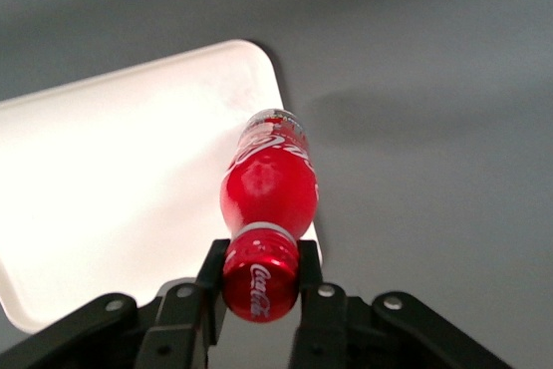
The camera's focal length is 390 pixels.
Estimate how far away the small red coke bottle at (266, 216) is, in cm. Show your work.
True span ≈ 4.2 cm
Edge pixels: (223, 216), (314, 216)
Span in the image = 314 - 223 = 91 px
Depth = focal length * true span / span in the image = 390 * 4.2 / 91 = 18.0 cm
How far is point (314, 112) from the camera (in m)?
0.377
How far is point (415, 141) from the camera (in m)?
0.379
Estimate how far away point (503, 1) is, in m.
0.347
